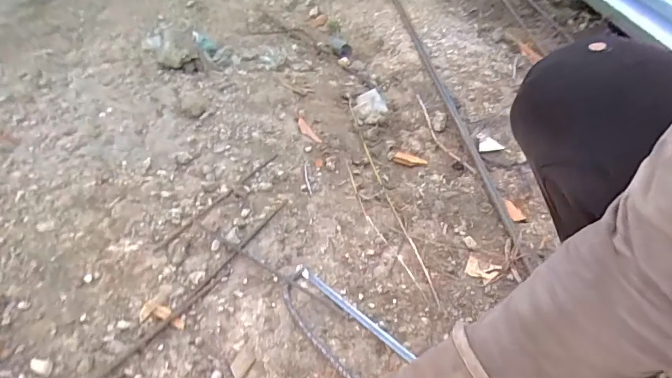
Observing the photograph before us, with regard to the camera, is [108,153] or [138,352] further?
[108,153]

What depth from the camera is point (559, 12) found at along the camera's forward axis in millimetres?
1289

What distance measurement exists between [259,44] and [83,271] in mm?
918

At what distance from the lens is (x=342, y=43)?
1346 mm

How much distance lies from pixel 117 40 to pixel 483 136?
3.464 feet

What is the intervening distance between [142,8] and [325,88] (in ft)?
2.39

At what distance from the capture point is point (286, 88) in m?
1.04

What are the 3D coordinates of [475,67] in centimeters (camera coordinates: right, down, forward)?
(38.9, -33.7, 113.0)

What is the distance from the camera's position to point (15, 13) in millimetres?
1355

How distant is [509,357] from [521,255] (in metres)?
0.39

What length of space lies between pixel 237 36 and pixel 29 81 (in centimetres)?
58.4

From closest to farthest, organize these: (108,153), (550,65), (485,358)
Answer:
(485,358), (550,65), (108,153)

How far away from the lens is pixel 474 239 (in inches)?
27.57

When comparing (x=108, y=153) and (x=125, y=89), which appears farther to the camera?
(x=125, y=89)

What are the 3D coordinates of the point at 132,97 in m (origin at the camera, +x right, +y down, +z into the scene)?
(-0.488, -0.220, 0.974)

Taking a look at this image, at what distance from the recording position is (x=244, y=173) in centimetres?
82.2

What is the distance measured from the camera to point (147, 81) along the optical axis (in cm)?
101.1

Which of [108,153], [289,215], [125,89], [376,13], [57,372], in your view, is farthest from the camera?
[376,13]

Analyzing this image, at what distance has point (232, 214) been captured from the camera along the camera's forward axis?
753 millimetres

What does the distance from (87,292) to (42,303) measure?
2.39 inches

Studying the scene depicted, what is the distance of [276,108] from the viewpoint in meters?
0.97

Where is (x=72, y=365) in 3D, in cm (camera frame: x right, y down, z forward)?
(-34.7, 23.2, 53.3)

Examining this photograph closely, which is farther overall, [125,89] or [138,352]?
[125,89]
